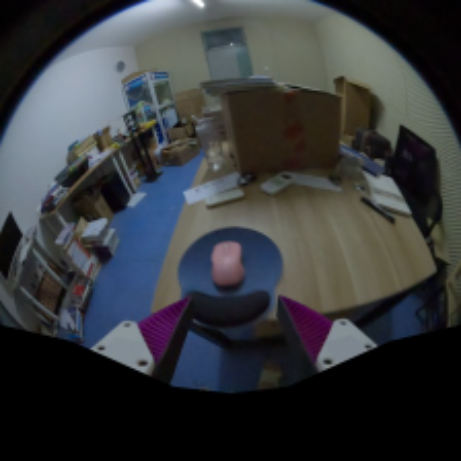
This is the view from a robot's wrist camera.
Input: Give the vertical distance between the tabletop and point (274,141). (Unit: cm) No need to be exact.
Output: 12 centimeters
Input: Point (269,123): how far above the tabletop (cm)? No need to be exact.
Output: 19 centimeters
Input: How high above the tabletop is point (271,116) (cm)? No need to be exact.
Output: 22 centimeters
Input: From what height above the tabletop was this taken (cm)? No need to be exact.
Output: 33 centimeters
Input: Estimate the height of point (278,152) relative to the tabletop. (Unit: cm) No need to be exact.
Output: 8 centimeters
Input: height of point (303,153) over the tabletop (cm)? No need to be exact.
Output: 7 centimeters
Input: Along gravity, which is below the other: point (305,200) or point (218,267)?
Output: point (305,200)
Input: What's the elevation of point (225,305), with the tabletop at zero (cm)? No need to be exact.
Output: 3 centimeters
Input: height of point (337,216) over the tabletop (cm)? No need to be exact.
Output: 0 centimeters
